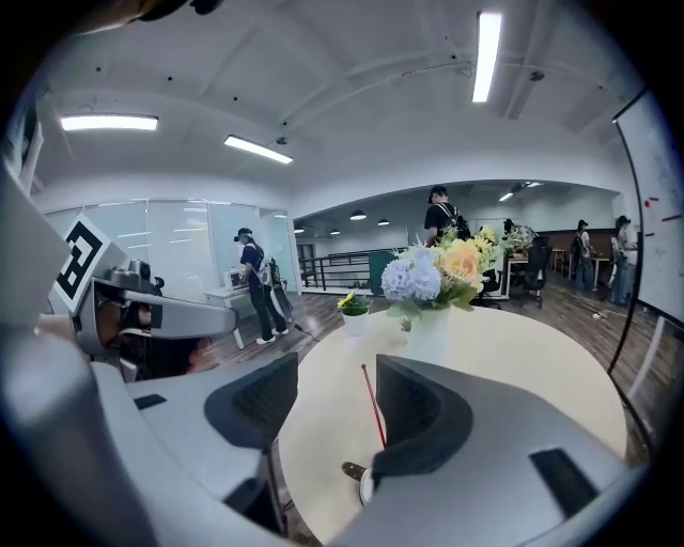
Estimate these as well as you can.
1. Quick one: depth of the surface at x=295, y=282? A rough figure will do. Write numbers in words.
four hundred ten centimetres
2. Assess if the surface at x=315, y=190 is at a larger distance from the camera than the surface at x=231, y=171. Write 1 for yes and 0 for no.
1
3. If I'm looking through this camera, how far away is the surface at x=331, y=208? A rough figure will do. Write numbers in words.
three hundred forty-nine centimetres
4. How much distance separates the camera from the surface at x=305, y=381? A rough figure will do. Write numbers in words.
forty centimetres
